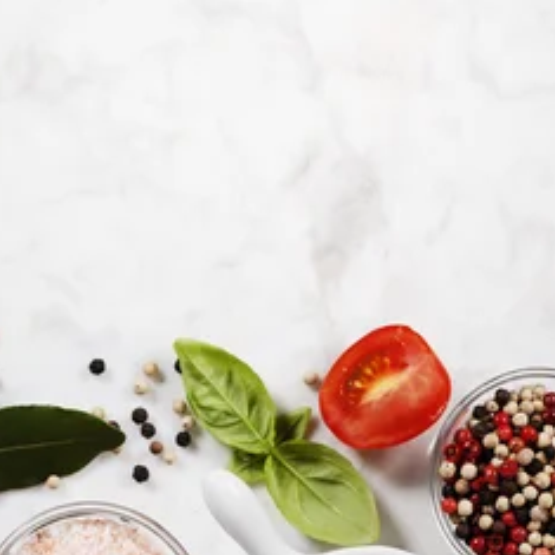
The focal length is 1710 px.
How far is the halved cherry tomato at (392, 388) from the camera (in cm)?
55.4
